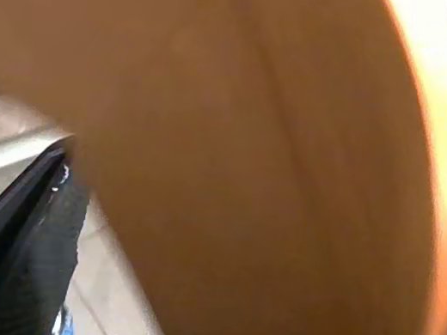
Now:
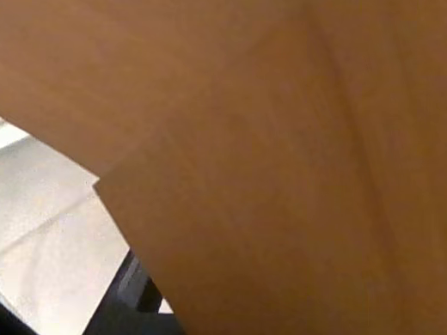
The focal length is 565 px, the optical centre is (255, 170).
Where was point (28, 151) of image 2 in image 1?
hidden
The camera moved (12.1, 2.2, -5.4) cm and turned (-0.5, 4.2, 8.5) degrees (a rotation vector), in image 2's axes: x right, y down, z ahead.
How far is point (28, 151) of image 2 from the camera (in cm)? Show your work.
Match in image 1: hidden, so can't triangulate
Estimated depth ≈ 159.2 cm
